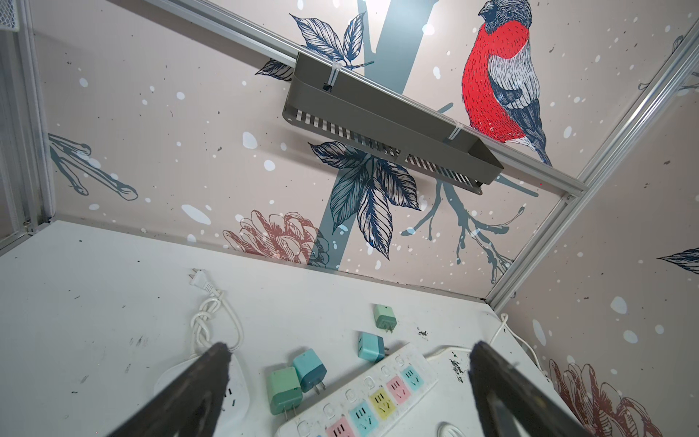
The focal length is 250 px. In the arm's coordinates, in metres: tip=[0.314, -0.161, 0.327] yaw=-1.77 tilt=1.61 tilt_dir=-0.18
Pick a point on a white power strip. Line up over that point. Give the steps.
White power strip: pixel (363, 401)
Where the gripper would land: below the picture
Gap right in the picture: about 0.140 m
Gap up in the picture: about 0.167 m
Picture right, in the arm's axes = (cos(yaw), sin(yaw)) = (cos(-1.77), sin(-1.77)) = (-0.198, -0.980)
Picture up, in the arm's axes = (-sin(yaw), cos(yaw)) = (0.980, -0.198)
Move = gap right * picture right + gap up * picture up = 0.140 * (-0.198, -0.980) + 0.167 * (0.980, -0.198) = (0.136, -0.170) m
New position = tip + move = (0.314, -0.161) + (0.136, -0.170) = (0.450, -0.331) m
Length of the move = sqrt(0.136^2 + (-0.170)^2) = 0.218 m
Lined up already (within 0.02 m)? 0.218 >= 0.02, so no
